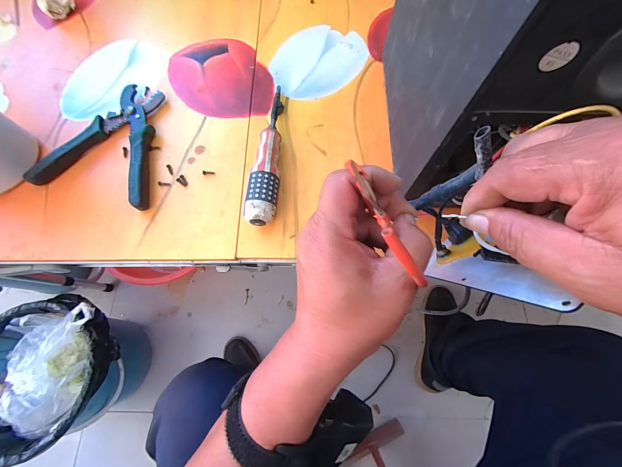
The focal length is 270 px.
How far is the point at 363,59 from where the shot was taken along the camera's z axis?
14.32 inches

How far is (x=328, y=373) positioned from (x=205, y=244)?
18.2 cm

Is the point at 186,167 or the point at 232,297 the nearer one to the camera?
the point at 186,167

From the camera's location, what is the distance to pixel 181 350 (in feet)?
2.498

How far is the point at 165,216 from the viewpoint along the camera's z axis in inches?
11.62

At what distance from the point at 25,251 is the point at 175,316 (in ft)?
1.790

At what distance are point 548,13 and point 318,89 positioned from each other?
0.876 feet

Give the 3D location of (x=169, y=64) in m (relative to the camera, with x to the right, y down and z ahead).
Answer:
(-0.193, -0.230, 0.362)

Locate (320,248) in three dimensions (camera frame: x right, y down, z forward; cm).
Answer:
(0.6, 0.9, 15.6)

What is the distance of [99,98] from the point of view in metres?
0.347

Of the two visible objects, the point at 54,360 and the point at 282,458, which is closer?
the point at 282,458

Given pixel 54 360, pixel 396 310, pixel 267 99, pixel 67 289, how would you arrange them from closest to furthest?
1. pixel 396 310
2. pixel 267 99
3. pixel 54 360
4. pixel 67 289

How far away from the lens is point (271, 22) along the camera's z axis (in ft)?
1.258

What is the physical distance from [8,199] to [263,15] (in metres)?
0.397

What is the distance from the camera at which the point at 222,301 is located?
816mm

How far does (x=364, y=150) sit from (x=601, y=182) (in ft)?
0.767

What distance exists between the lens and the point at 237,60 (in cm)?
35.9

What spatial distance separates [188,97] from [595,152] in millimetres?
385

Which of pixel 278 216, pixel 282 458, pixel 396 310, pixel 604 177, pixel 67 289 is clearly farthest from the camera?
pixel 67 289

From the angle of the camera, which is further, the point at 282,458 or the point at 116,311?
the point at 116,311

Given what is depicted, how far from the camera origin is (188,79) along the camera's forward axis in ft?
1.151

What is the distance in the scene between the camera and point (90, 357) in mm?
541

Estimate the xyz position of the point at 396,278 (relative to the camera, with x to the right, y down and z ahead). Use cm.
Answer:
(5.0, 2.6, 15.5)
